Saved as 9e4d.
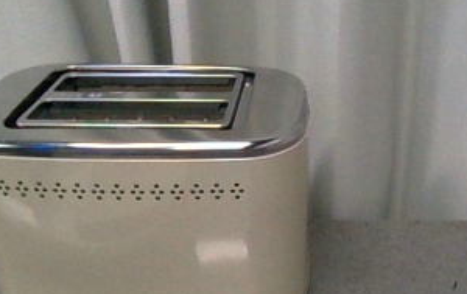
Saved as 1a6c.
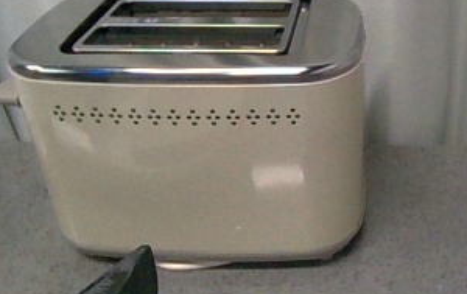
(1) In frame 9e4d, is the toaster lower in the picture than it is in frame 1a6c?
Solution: yes
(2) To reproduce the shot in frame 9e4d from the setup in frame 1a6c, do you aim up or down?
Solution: up
